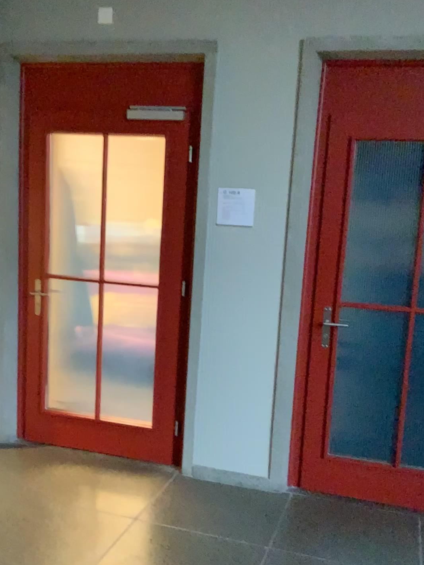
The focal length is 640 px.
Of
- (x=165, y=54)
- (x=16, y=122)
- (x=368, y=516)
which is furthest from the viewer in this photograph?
(x=16, y=122)

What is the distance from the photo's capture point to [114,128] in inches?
147

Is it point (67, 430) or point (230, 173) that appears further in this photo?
point (67, 430)

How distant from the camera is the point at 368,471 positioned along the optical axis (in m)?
3.52

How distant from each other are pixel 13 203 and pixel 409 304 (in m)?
2.46

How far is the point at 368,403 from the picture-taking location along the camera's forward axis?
3492 millimetres

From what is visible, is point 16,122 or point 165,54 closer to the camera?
point 165,54

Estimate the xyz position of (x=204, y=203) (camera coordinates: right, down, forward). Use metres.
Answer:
(-0.04, -0.45, 3.59)

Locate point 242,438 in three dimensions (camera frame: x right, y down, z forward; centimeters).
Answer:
(18, 90, 364)

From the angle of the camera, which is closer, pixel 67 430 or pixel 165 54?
pixel 165 54

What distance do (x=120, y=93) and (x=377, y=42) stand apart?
57.3 inches

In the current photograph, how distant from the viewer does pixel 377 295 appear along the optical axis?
345 cm

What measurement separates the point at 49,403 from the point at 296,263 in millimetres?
1860

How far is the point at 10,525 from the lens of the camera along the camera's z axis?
2.98 metres

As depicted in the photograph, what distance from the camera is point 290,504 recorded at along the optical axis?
339 cm

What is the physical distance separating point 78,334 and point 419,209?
253cm

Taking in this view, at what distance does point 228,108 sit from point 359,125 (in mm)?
709

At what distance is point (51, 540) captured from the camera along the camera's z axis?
9.41 feet

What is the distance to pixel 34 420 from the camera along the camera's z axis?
4.06 m

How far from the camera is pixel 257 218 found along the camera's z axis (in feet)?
11.5

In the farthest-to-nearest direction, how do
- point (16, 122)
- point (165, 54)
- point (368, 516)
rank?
1. point (16, 122)
2. point (165, 54)
3. point (368, 516)

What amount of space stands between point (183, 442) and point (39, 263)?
1417 mm

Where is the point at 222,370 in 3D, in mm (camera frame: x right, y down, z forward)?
(58, 505, 3636)
